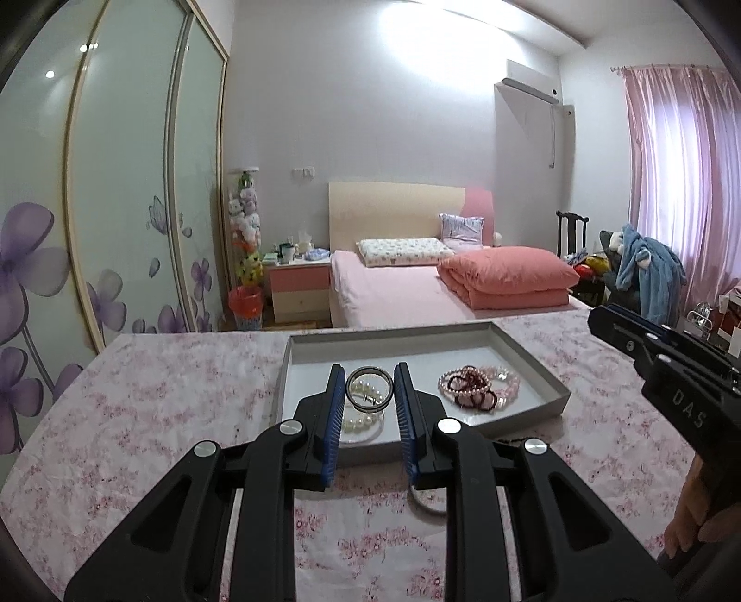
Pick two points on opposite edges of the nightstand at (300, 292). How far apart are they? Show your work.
Actual span ≈ 47.0 cm
Edge pixels: (298, 259), (302, 321)
Apparent span = sqrt((302 - 298)^2 + (321 - 259)^2) = 62 px
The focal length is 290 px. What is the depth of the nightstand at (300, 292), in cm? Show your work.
Depth = focal length * actual span / apparent span = 290 * 47.0 / 62 = 219.8 cm
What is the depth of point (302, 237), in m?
2.231
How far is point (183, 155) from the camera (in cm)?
125.9
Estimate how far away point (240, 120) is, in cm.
181.0
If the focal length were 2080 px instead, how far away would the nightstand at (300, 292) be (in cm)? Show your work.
Depth = focal length * actual span / apparent span = 2080 * 47.0 / 62 = 1576.8 cm
